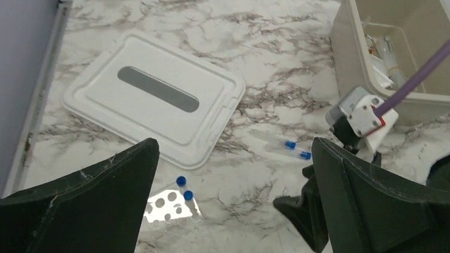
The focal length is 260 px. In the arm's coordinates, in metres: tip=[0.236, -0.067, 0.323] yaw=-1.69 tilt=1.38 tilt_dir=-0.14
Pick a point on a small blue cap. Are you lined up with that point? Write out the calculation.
Small blue cap: at (186, 194)
Spot straight below the gripper: (215, 216)
Gap right in the image ≈ -0.047 m
Gap up in the image ≈ 0.028 m
Image right, in the arm's axes = (cos(yaw), sin(yaw)) = (cos(-1.69), sin(-1.69)) = (-0.119, -0.993)
Image up, in the arm's axes = (-sin(yaw), cos(yaw)) = (0.993, -0.119)
Move = gap right · image right + gap up · image up = -0.047 · (-0.119, -0.993) + 0.028 · (0.993, -0.119) = (0.033, 0.043) m
New position = tip + move = (0.236, -0.067) + (0.033, 0.043) = (0.269, -0.024) m
Length of the move = √(0.033² + 0.043²) = 0.054 m
Lined up (within 0.02 m)? 0.054 ≥ 0.02, so no
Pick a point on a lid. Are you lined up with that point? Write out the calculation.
Lid: at (152, 93)
Spot straight below the gripper: (215, 216)
Gap right in the image ≈ -0.130 m
Gap up in the image ≈ 0.212 m
Image right, in the arm's axes = (cos(yaw), sin(yaw)) = (cos(-1.69), sin(-1.69)) = (-0.119, -0.993)
Image up, in the arm's axes = (-sin(yaw), cos(yaw)) = (0.993, -0.119)
Move = gap right · image right + gap up · image up = -0.130 · (-0.119, -0.993) + 0.212 · (0.993, -0.119) = (0.226, 0.104) m
New position = tip + move = (0.236, -0.067) + (0.226, 0.104) = (0.462, 0.037) m
Length of the move = √(0.226² + 0.104²) = 0.249 m
Lined up (within 0.02 m)? 0.249 ≥ 0.02, so no
